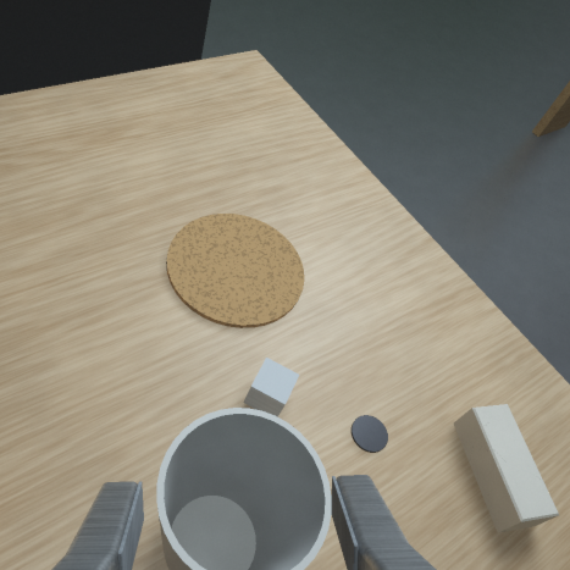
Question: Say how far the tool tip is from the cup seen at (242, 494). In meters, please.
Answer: roughly 0.192 meters

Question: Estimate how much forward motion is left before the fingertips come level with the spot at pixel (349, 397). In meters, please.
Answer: Approx. 0.239 meters.

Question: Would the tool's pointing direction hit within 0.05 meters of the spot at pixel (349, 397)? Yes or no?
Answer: no

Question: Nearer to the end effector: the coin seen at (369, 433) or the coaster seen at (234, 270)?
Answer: The coin, it's closer.

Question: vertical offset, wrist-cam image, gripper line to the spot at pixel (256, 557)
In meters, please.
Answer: Moving 0.125 meters down aligns it.

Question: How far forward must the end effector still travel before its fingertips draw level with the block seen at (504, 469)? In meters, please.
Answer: About 0.191 meters.

